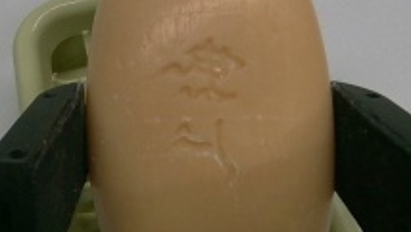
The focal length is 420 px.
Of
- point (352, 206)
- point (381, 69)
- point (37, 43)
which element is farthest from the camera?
point (381, 69)

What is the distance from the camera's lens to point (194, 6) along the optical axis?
8.4 cm

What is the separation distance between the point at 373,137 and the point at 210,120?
31 millimetres

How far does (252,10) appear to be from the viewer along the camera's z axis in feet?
0.280

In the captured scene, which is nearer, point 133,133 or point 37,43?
point 133,133

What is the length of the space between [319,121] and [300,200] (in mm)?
17

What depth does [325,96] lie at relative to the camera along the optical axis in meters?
0.092

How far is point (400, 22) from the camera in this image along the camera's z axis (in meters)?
0.192

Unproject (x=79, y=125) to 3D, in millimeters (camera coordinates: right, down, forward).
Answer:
(-27, 2, 89)

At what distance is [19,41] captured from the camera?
134mm

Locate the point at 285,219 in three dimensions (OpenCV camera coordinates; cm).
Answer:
(1.5, 2.0, 8.5)

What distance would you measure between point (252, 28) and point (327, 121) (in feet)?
0.085

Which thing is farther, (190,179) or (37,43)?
(37,43)

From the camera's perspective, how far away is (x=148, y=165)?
0.083m

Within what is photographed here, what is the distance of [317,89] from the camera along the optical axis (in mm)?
90

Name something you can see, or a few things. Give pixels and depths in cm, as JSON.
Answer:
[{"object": "green dish", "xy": [43, 46], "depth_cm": 13.9}]

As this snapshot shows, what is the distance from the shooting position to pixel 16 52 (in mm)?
133

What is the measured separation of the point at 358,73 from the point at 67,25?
0.388 ft
